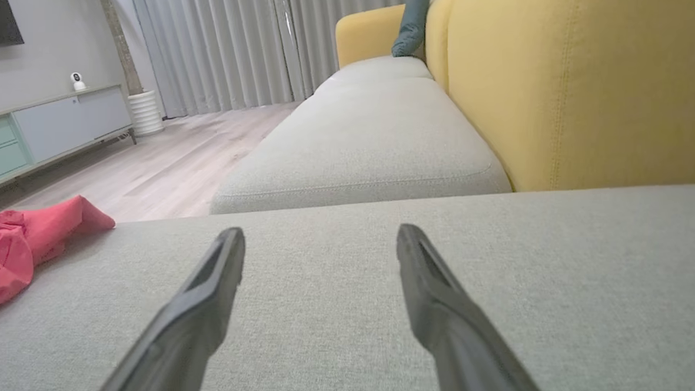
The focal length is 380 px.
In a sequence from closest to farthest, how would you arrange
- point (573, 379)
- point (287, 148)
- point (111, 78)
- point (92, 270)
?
point (573, 379)
point (92, 270)
point (287, 148)
point (111, 78)

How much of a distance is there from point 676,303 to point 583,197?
189 millimetres

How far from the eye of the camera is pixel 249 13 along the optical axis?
3668mm

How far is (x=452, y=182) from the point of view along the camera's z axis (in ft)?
2.13

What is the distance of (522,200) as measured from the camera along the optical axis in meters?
0.44

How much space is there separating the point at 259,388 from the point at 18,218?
0.41 metres

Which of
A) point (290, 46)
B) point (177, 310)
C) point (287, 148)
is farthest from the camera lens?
point (290, 46)

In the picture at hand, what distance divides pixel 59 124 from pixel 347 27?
2.11 m

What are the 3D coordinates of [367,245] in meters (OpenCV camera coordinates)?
(0.019, 0.049, 0.374)

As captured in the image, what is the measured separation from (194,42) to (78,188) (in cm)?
228.7

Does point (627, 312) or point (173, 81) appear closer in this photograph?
point (627, 312)

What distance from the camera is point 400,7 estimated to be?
270.1 centimetres

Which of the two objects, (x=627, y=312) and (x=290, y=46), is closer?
(x=627, y=312)

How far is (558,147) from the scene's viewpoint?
1.865ft

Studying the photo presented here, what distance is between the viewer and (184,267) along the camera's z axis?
38.1 centimetres

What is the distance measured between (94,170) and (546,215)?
2834 mm

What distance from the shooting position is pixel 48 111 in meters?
2.27

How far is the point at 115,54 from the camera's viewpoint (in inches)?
132.05

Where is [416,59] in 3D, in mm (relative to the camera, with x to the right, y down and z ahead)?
(413, -823, 2364)

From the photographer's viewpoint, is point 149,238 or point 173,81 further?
point 173,81

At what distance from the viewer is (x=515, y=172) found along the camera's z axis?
67.5 centimetres

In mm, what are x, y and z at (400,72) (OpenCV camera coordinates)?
(246, -572, 1812)

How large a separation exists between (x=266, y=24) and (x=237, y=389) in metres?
3.98
